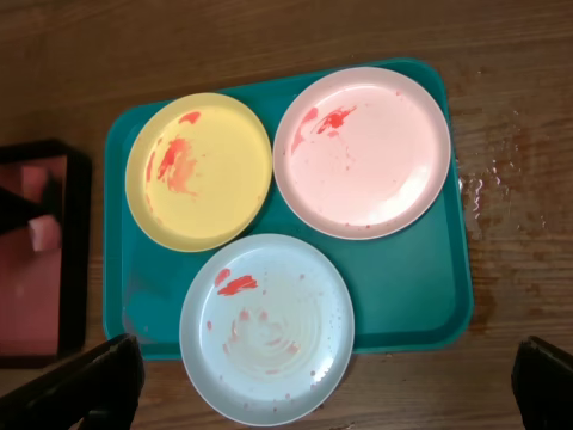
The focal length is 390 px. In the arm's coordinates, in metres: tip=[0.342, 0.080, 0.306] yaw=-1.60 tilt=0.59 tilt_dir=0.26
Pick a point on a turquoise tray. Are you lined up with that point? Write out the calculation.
Turquoise tray: at (405, 270)
Spot straight below the gripper: (386, 288)
Gap right in the picture ≈ 0.020 m
Gap up in the picture ≈ 0.019 m
Picture right, in the arm's axes = (cos(yaw), sin(yaw)) = (cos(-1.60), sin(-1.60)) = (-0.029, -1.000)
Picture up, in the arm's axes = (-sin(yaw), cos(yaw)) = (1.000, -0.029)
Move = gap right × picture right + gap up × picture up = 0.020 × (-0.029, -1.000) + 0.019 × (1.000, -0.029) = (0.018, -0.021) m
New position = tip + move = (0.342, 0.080) + (0.018, -0.021) = (0.360, 0.059) m
Length of the move = √(0.018² + (-0.021)²) = 0.028 m
Lined up (within 0.02 m)? 0.028 ≥ 0.02, so no
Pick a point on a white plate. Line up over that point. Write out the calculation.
White plate: at (266, 321)
Spot straight below the gripper: (386, 288)
Gap right in the picture ≈ -0.124 m
Gap up in the picture ≈ -0.037 m
Picture right, in the arm's axes = (cos(yaw), sin(yaw)) = (cos(-1.60), sin(-1.60)) = (-0.029, -1.000)
Picture up, in the arm's axes = (-sin(yaw), cos(yaw)) = (1.000, -0.029)
Move = gap right × picture right + gap up × picture up = -0.124 × (-0.029, -1.000) + (-0.037) × (1.000, -0.029) = (-0.033, 0.125) m
New position = tip + move = (0.342, 0.080) + (-0.033, 0.125) = (0.309, 0.205) m
Length of the move = √((-0.033)² + 0.125²) = 0.129 m
Lined up already (within 0.02 m)? 0.129 ≥ 0.02, so no
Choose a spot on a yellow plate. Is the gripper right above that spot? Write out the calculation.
Yellow plate: at (198, 172)
Spot straight below the gripper: (386, 288)
Gap right in the picture ≈ -0.217 m
Gap up in the picture ≈ 0.131 m
Picture right, in the arm's axes = (cos(yaw), sin(yaw)) = (cos(-1.60), sin(-1.60)) = (-0.029, -1.000)
Picture up, in the arm's axes = (-sin(yaw), cos(yaw)) = (1.000, -0.029)
Move = gap right × picture right + gap up × picture up = -0.217 × (-0.029, -1.000) + 0.131 × (1.000, -0.029) = (0.137, 0.213) m
New position = tip + move = (0.342, 0.080) + (0.137, 0.213) = (0.479, 0.293) m
Length of the move = √(0.137² + 0.213²) = 0.253 m
Lined up (within 0.02 m)? 0.253 ≥ 0.02, so no
